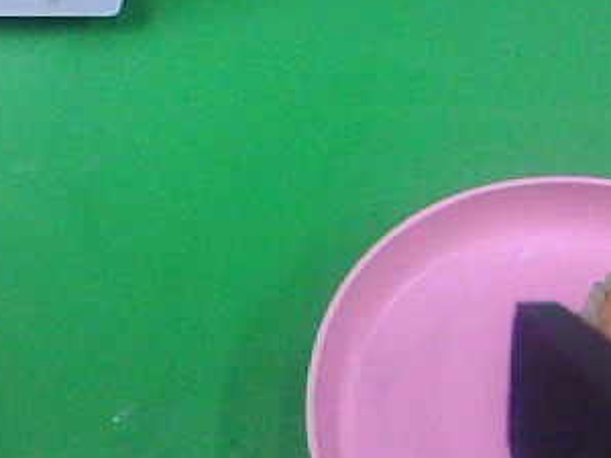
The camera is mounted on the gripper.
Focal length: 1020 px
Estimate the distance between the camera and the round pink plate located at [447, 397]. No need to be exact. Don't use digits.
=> Forty centimetres.
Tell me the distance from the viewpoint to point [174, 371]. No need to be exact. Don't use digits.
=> Forty-one centimetres.
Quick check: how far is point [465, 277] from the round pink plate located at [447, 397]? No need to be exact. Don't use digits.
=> Six centimetres.
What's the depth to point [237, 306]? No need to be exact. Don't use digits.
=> Forty-three centimetres.
